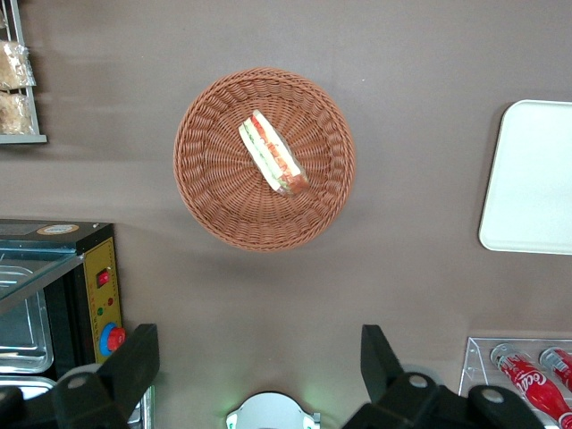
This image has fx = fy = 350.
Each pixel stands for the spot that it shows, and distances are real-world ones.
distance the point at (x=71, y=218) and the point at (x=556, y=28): 0.889 metres
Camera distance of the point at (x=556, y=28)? 0.552 metres
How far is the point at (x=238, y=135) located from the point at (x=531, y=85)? 0.495 metres
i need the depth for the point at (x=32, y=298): 0.545 metres
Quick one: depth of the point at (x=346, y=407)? 0.738 metres
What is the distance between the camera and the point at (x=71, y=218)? 0.644 metres
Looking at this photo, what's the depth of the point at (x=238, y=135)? 0.583 metres
